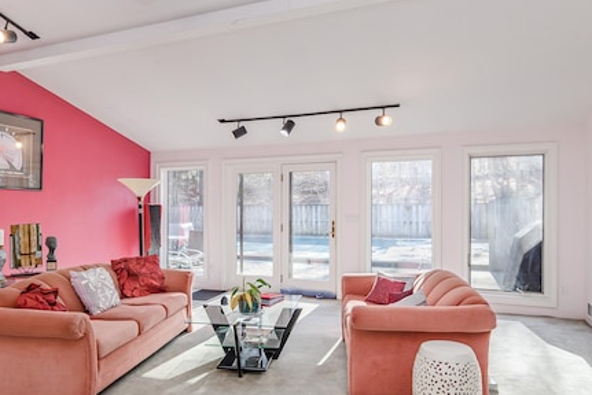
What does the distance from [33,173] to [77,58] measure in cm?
149

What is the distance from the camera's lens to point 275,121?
17.9ft

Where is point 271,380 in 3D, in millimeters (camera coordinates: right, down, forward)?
(-186, 1328, 2980)

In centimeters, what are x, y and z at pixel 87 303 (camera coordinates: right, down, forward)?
(-170, 87, 324)

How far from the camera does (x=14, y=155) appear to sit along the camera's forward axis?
14.4 feet

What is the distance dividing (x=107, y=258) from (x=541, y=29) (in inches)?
218

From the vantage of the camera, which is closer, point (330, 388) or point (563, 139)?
point (330, 388)

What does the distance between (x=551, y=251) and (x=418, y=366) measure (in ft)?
11.3

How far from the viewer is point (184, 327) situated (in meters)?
4.00

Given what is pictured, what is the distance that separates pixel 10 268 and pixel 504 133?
585 centimetres

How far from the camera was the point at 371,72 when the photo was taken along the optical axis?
13.8ft

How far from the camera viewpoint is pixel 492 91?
4.46m

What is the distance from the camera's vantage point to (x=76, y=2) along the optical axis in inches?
130

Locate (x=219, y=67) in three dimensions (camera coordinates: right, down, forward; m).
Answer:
(-0.79, -1.31, 4.26)

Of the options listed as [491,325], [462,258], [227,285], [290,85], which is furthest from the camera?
[227,285]

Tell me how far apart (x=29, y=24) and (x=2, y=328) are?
9.04 feet

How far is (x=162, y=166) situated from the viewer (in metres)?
6.61

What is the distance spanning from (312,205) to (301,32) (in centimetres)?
277

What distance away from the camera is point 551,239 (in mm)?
5072

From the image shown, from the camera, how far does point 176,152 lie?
655 centimetres

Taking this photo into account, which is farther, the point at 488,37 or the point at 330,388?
the point at 488,37

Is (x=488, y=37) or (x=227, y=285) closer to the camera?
(x=488, y=37)

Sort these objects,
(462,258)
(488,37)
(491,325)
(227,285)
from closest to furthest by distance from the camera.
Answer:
(491,325), (488,37), (462,258), (227,285)
